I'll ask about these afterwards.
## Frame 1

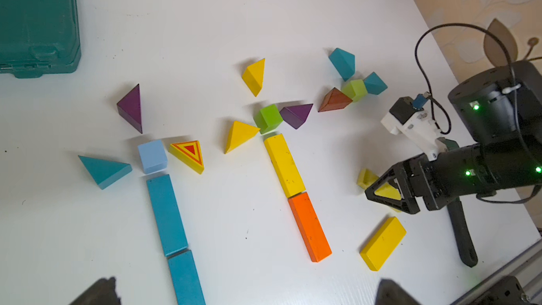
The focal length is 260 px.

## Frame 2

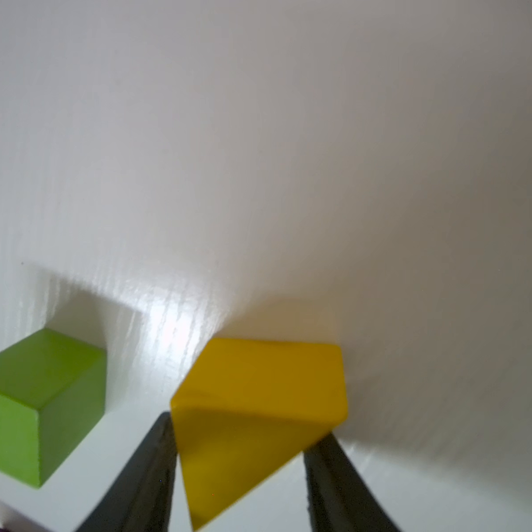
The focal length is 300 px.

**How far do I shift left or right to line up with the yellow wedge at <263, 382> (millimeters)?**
7 millimeters to the right

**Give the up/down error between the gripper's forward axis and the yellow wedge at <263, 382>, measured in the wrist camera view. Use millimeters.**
24 millimeters up

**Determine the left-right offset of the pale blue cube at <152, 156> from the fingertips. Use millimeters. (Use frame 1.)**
116 millimeters to the left

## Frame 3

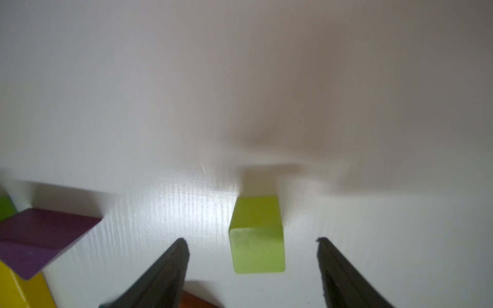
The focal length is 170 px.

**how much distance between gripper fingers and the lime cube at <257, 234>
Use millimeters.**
~8 millimeters

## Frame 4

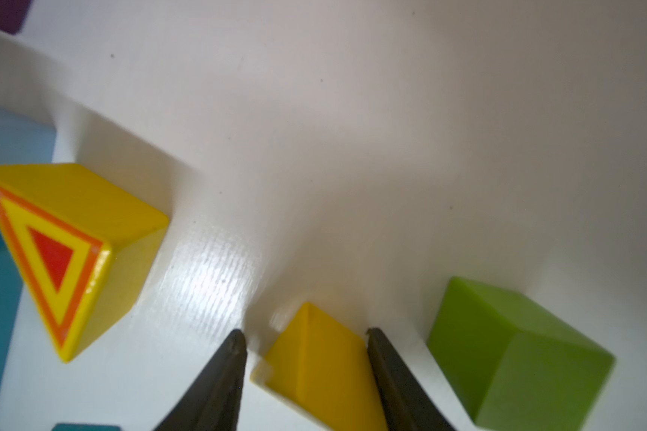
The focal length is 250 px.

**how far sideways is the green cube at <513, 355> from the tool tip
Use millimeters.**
60 millimeters to the right

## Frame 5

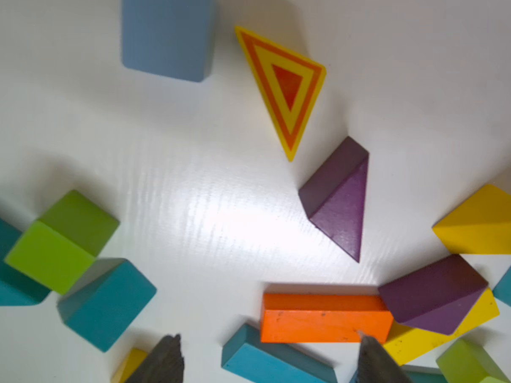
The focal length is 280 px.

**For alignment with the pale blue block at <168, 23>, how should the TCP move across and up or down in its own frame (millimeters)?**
35 millimeters to the left; 92 millimeters up

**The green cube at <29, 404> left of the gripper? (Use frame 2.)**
yes

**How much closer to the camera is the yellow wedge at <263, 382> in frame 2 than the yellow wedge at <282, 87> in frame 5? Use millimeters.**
32 millimeters

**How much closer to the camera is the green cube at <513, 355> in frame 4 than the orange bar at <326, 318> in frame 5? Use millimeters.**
115 millimeters

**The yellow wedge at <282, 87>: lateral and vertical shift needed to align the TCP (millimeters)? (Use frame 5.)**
5 millimeters to the right; 72 millimeters up

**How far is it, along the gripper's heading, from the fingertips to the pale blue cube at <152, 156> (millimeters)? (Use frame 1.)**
~223 millimeters

